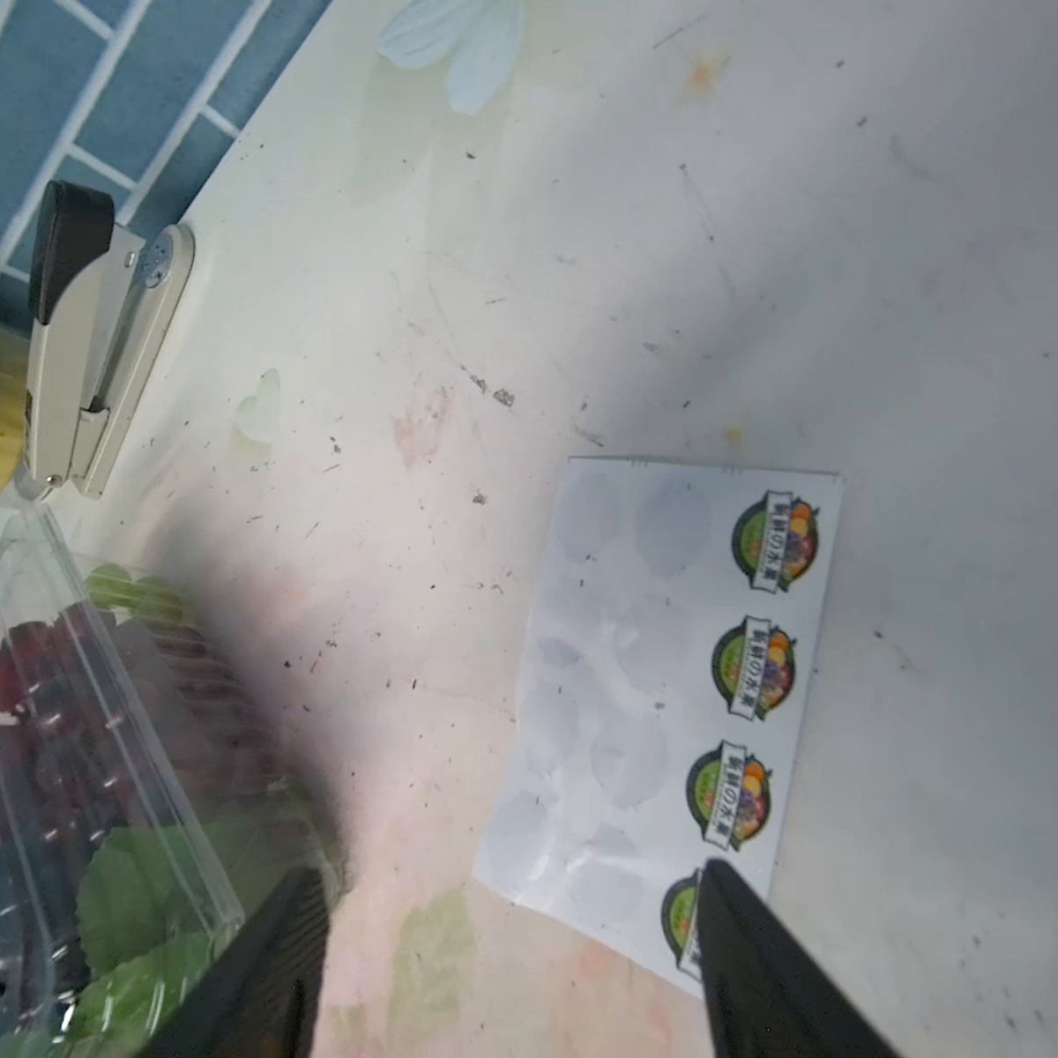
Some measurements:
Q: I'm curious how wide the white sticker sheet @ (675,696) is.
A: About 77 millimetres.
